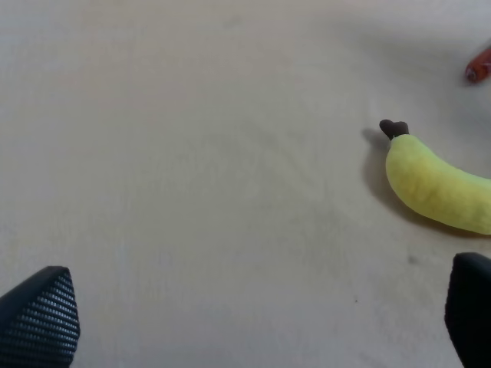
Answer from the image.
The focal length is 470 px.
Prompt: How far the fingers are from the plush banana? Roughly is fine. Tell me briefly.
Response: The fingertips are 315 mm from the plush banana.

